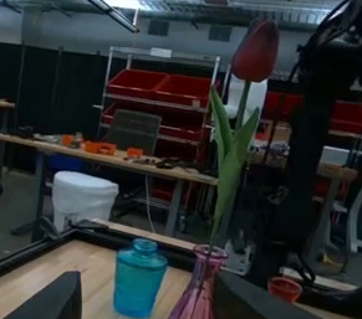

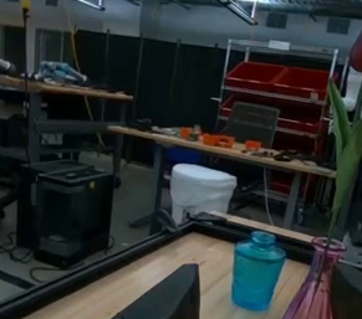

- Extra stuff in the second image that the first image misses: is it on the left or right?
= left
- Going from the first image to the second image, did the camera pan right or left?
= left
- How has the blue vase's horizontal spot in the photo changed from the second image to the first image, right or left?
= left
